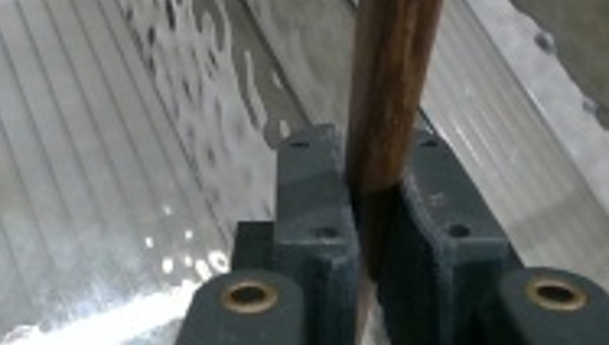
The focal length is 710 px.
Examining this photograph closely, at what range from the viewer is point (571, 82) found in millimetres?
336

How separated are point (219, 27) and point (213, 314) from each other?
162mm

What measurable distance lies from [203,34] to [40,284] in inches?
3.67

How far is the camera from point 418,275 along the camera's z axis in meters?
0.08

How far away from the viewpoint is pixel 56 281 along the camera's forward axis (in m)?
0.22

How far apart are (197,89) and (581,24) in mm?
188

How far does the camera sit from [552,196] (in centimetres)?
33.0

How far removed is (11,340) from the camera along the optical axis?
20.6 centimetres

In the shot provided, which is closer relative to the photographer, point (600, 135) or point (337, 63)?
point (337, 63)

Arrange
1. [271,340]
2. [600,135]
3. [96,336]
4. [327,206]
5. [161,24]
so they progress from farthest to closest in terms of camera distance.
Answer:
[600,135] → [161,24] → [96,336] → [327,206] → [271,340]

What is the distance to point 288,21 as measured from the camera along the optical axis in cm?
25.2

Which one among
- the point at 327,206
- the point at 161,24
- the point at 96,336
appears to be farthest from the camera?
the point at 161,24

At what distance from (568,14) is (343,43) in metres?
0.15

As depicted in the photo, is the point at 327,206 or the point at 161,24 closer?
the point at 327,206

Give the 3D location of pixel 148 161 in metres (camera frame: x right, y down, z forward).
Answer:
(-0.055, -0.004, 0.251)

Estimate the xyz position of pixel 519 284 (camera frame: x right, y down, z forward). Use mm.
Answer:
(22, 11, 73)

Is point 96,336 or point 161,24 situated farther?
point 161,24

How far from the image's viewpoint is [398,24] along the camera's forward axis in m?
0.07

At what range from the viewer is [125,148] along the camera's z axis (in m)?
0.25

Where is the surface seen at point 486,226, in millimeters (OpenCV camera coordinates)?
(21, 6, 81)

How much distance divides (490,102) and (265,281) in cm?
28.9

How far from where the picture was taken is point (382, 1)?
0.07 m

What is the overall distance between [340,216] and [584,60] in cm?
28.0
